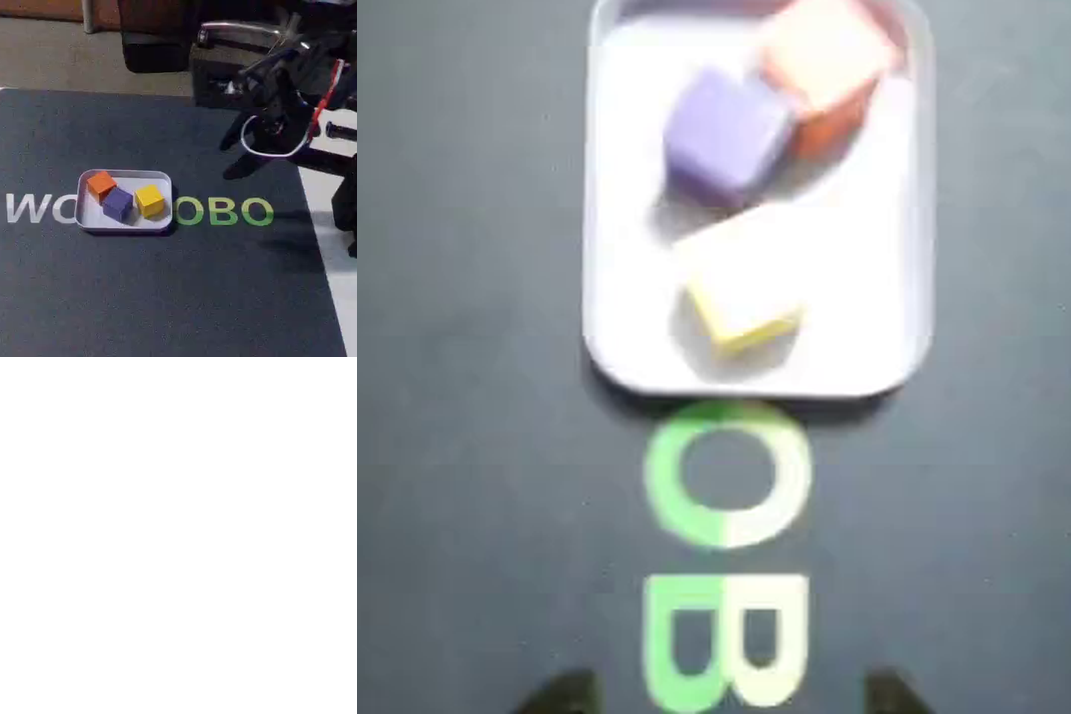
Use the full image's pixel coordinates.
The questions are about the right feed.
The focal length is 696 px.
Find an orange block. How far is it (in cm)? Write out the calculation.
Pixel: (824, 49)
Edge pixels: (782, 8), (862, 121)
Size in the image = sqrt((862 - 782)^2 + (121 - 8)^2) = 138 px
True size ≈ 3.3 cm
Depth = focal length * true size / size in the image = 696 * 3.3 / 138 = 16.6 cm
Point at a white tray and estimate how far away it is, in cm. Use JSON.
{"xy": [906, 220], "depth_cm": 18.5}
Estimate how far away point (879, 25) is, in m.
0.186
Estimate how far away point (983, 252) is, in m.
0.183
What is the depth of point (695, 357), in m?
0.175
